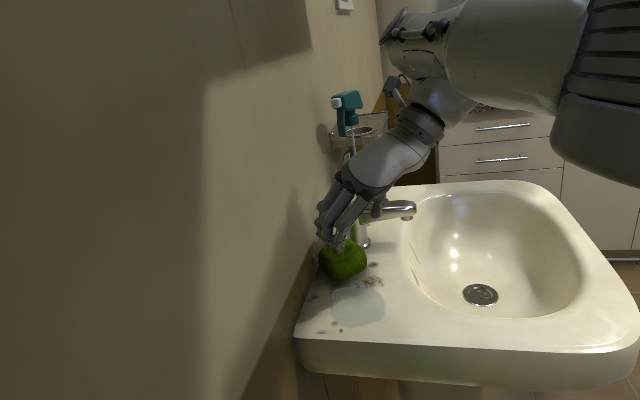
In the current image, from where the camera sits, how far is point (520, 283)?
2.131 ft

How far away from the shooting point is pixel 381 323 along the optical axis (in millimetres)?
473

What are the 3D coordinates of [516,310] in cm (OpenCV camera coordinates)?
(33.4, 18.8, 60.5)

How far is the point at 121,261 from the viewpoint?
0.225 metres

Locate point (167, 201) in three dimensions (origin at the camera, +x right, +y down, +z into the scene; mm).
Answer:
(-115, 1, 269)

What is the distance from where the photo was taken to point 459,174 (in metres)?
1.625

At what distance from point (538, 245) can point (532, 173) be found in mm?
1055

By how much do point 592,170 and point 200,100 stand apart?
28.7cm

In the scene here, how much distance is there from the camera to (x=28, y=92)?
178mm

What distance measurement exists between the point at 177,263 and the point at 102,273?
0.066 metres

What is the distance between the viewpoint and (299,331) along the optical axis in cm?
48.6

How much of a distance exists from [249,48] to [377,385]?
43.74 inches

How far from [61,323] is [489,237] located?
74.9 cm

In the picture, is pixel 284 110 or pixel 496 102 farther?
pixel 284 110

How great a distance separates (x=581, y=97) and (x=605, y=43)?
0.024 meters

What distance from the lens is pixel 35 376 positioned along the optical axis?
0.173 m

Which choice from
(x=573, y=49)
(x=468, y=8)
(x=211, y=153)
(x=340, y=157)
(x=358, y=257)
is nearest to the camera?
(x=573, y=49)

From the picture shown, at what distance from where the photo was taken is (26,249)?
0.173m

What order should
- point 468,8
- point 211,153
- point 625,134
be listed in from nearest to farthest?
1. point 625,134
2. point 468,8
3. point 211,153

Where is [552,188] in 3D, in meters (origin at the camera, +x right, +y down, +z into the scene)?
(1.016, -0.050, 1.557)

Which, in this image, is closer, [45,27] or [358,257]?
[45,27]

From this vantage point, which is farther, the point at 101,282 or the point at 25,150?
the point at 101,282

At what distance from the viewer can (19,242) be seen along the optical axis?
0.558 ft
